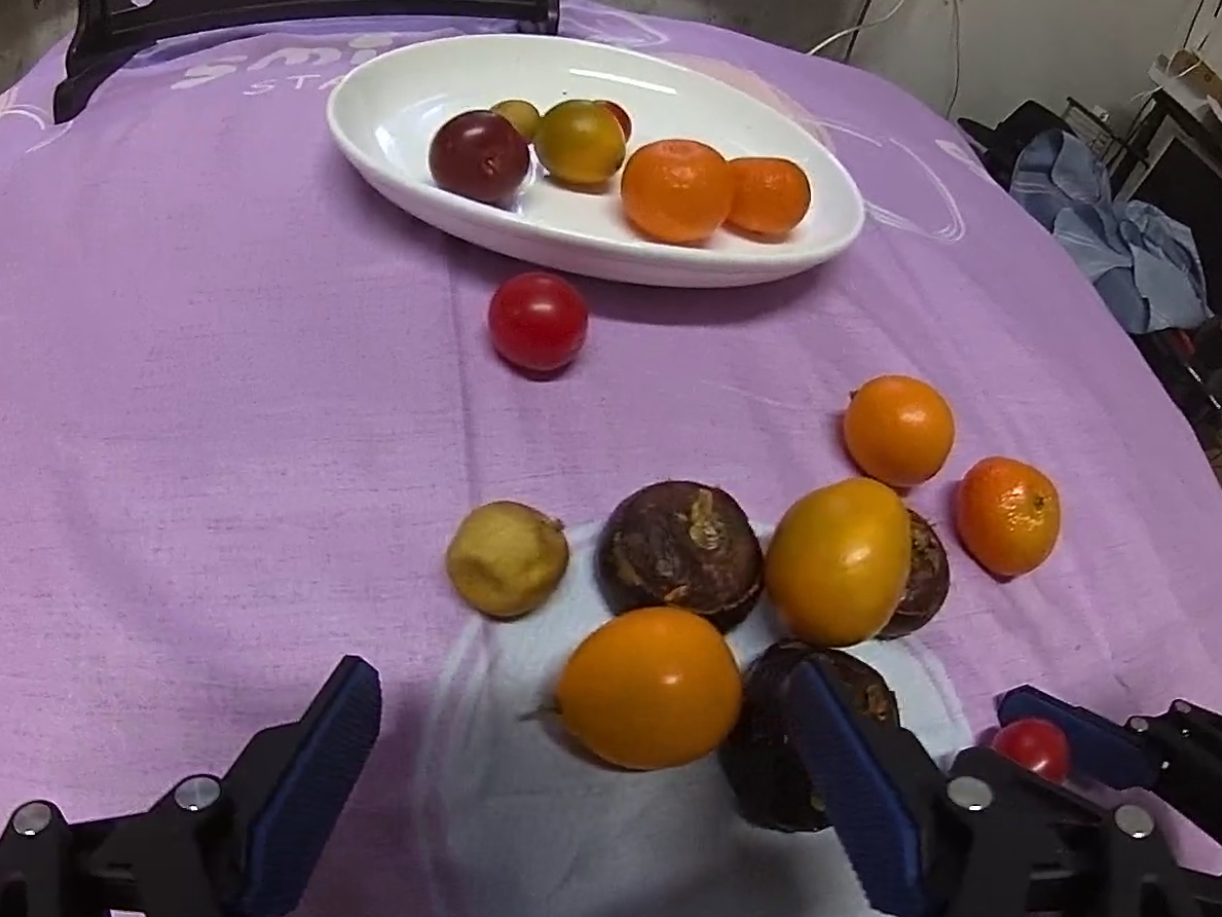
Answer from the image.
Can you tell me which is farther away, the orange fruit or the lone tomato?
The lone tomato.
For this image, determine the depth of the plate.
10.6 inches.
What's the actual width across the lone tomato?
1.2 inches.
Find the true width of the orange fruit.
1.5 inches.
